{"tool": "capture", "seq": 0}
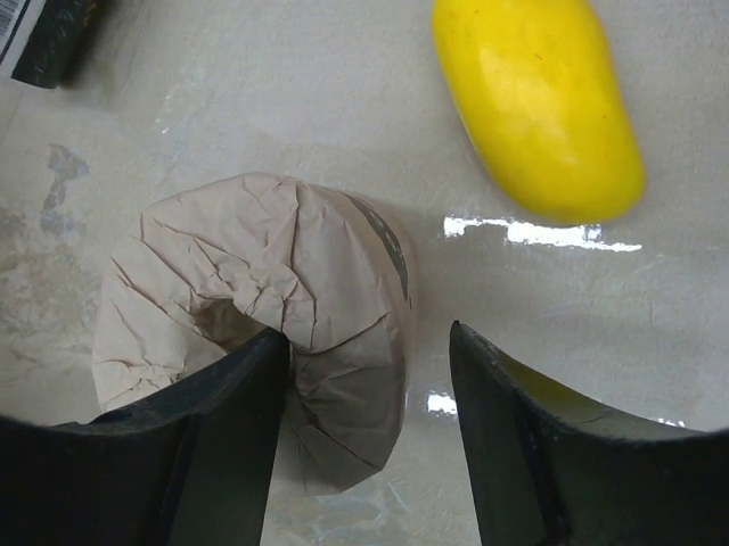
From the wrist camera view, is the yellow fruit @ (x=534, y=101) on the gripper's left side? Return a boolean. False
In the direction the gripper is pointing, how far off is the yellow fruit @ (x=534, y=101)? Something like 7.6 centimetres.
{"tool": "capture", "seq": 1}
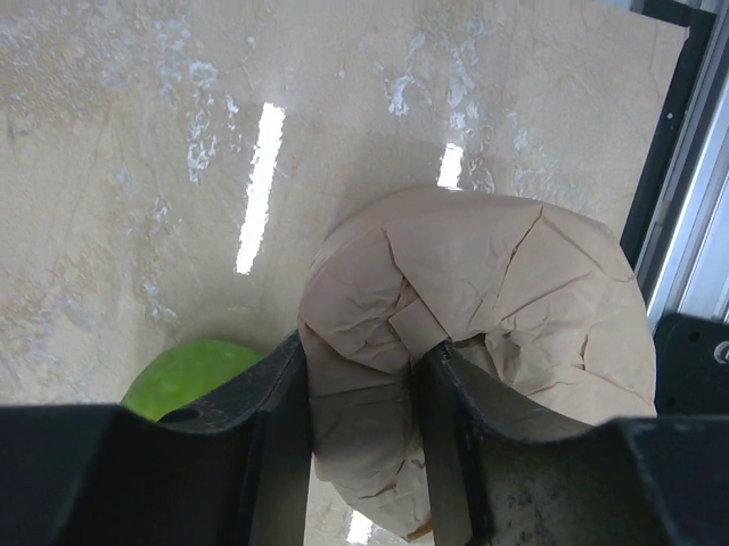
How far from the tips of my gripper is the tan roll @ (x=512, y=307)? Something like 4.9 centimetres.
